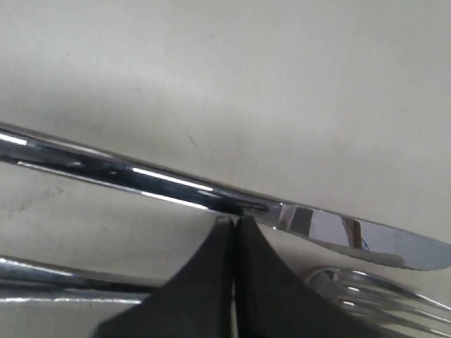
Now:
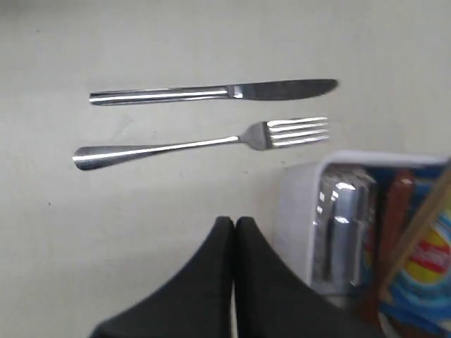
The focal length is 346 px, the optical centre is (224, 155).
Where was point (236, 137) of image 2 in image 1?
hidden
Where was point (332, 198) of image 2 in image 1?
out of view
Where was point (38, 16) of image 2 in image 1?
out of view
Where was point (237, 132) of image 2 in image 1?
hidden
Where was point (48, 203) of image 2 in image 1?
out of view
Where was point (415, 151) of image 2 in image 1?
out of view
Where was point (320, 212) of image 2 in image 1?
out of view
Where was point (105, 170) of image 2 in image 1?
out of view
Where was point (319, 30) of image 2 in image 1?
out of view
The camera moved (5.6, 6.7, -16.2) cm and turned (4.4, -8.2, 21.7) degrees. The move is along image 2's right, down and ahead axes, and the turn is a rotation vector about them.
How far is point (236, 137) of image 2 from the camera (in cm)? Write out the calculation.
Match in image 1: hidden, so can't triangulate
Estimated depth ≈ 29.9 cm
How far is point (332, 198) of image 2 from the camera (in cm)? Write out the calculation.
Match in image 1: out of view, so can't triangulate
Estimated depth ≈ 25.0 cm
